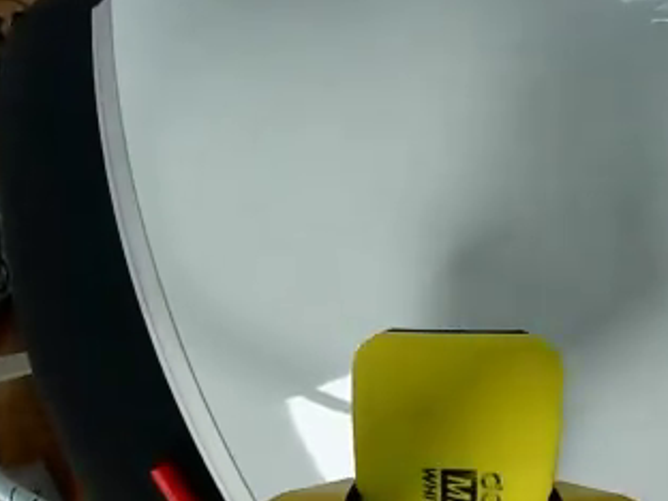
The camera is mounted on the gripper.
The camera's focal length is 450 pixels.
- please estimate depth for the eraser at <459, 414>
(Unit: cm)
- 8.8 centimetres
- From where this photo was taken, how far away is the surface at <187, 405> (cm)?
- 21.1 centimetres
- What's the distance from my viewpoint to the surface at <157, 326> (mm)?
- 216 millimetres
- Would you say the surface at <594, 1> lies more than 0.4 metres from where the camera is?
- nope
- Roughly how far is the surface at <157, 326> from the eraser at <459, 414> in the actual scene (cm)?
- 17.4 centimetres
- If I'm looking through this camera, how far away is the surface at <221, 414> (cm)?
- 20.5 centimetres
